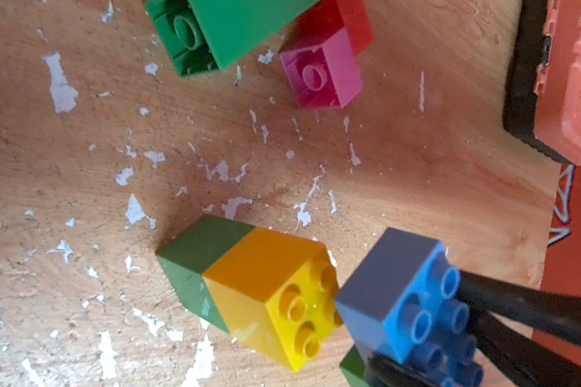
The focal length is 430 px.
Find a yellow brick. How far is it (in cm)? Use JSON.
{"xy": [272, 285], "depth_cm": 14.2}
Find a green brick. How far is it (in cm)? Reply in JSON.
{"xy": [238, 0], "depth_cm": 16.3}
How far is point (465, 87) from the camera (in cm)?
35.8
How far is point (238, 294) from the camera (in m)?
0.15
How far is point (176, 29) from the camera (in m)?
0.17
